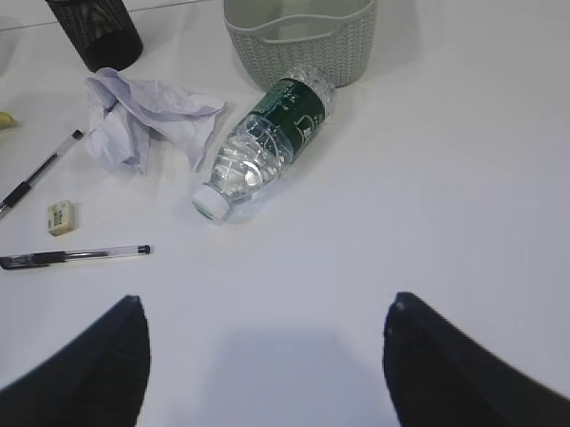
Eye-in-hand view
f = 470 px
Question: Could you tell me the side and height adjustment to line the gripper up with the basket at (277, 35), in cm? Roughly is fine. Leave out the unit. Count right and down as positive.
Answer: 2, -4

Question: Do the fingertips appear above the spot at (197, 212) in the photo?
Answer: no

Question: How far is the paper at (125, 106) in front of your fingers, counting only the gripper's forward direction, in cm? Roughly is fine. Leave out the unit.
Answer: 36

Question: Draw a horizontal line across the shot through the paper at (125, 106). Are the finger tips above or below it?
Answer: below

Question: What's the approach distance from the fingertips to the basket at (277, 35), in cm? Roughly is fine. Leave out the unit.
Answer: 38

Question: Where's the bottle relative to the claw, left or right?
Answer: right

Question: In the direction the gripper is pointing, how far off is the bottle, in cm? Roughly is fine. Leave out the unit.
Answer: 31

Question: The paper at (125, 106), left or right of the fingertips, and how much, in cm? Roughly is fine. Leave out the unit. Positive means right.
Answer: -13

